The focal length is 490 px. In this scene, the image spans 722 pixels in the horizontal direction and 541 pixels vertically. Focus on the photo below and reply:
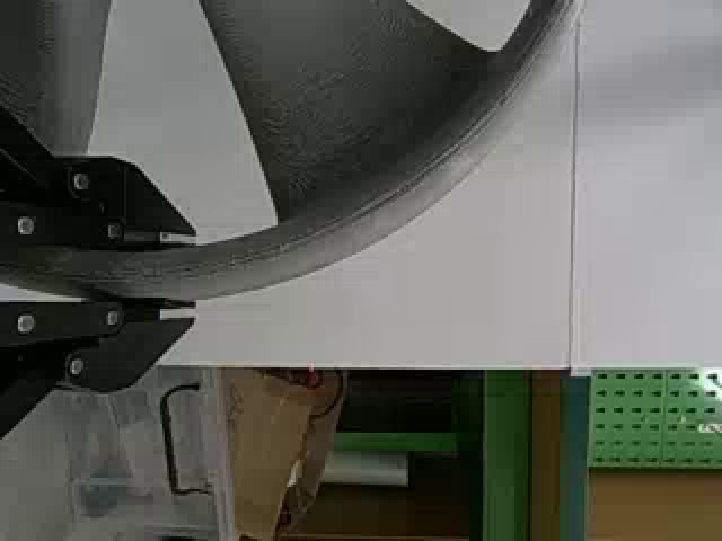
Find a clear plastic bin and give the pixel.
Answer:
[136, 451]

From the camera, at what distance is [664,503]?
113.6 cm

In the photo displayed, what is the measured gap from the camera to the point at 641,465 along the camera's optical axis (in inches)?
52.27

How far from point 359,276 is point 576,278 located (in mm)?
207

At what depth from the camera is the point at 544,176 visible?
17.46 inches

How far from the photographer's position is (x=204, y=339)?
1.671 feet

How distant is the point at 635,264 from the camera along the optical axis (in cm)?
44.2

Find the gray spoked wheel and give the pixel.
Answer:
(384, 208)

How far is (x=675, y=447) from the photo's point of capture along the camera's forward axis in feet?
4.30

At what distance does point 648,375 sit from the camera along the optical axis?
4.258ft

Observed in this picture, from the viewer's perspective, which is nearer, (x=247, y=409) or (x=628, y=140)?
(x=628, y=140)

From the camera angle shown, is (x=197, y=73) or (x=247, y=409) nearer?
(x=197, y=73)

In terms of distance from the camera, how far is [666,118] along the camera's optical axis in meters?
0.42

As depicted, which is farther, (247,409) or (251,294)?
(247,409)

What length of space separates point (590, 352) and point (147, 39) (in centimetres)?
52.4

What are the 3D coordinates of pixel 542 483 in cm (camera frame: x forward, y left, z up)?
(53.5, -20.6, -24.2)

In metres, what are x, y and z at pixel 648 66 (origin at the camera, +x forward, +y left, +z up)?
(0.419, -0.257, 0.183)

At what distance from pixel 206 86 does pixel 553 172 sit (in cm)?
34.0

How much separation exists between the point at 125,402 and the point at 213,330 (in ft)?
1.26
